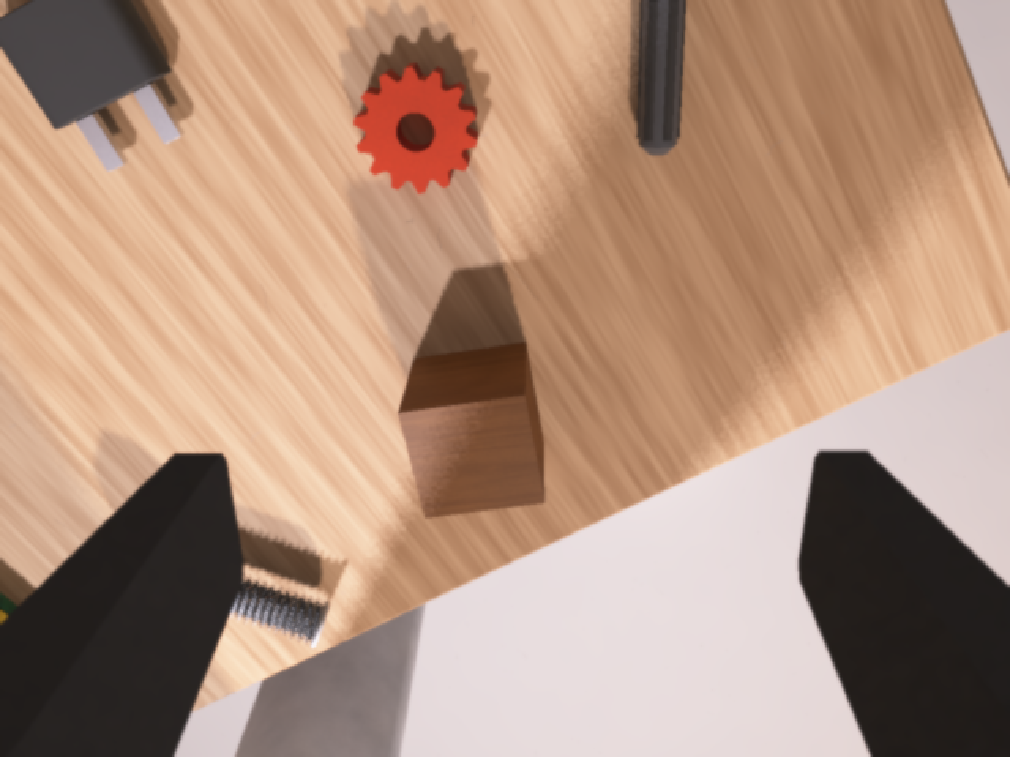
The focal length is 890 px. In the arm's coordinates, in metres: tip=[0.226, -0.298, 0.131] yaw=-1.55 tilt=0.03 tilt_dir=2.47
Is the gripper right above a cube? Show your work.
Cube: at (474, 431)
Where the gripper would land: (530, 120)
Gap right in the image ≈ -0.019 m
Gap up in the image ≈ -0.091 m
Image right, in the arm's axes = (cos(yaw), sin(yaw)) = (cos(-1.55), sin(-1.55)) = (0.021, -1.000)
Image up, in the arm's axes = (-sin(yaw), cos(yaw)) = (1.000, 0.021)
Move = gap right × image right + gap up × image up = -0.019 × (0.021, -1.000) + (-0.091) × (1.000, 0.021) = (-0.091, 0.017) m
Target = tip + move = (0.226, -0.298) + (-0.091, 0.017) = (0.135, -0.281) m
Length of the move = √((-0.091)² + 0.017²) = 0.093 m
Lined up (within 0.02 m)? 0.093 ≥ 0.02, so no
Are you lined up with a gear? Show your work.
Gear: at (403, 150)
Where the gripper would land: (530, 120)
Gap right in the image ≈ -0.040 m
Gap up in the image ≈ -0.007 m
Image right, in the arm's axes = (cos(yaw), sin(yaw)) = (cos(-1.55), sin(-1.55)) = (0.021, -1.000)
Image up, in the arm's axes = (-sin(yaw), cos(yaw)) = (1.000, 0.021)
Move = gap right × image right + gap up × image up = -0.040 × (0.021, -1.000) + (-0.007) × (1.000, 0.021) = (-0.008, 0.040) m
Target = tip + move = (0.226, -0.298) + (-0.008, 0.040) = (0.218, -0.258) m
Length of the move = √((-0.008)² + 0.040²) = 0.041 m
Lined up (within 0.02 m)? 0.041 ≥ 0.02, so no
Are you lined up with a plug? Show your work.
Plug: at (89, 67)
Where the gripper would land: (530, 120)
Gap right in the image ≈ -0.134 m
Gap up in the image ≈ 0.020 m
Image right, in the arm's axes = (cos(yaw), sin(yaw)) = (cos(-1.55), sin(-1.55)) = (0.021, -1.000)
Image up, in the arm's axes = (-sin(yaw), cos(yaw)) = (1.000, 0.021)
Move = gap right × image right + gap up × image up = -0.134 × (0.021, -1.000) + 0.020 × (1.000, 0.021) = (0.017, 0.134) m
Target = tip + move = (0.226, -0.298) + (0.017, 0.134) = (0.243, -0.164) m
Length of the move = √(0.017² + 0.134²) = 0.135 m
Lined up (within 0.02 m)? 0.135 ≥ 0.02, so no
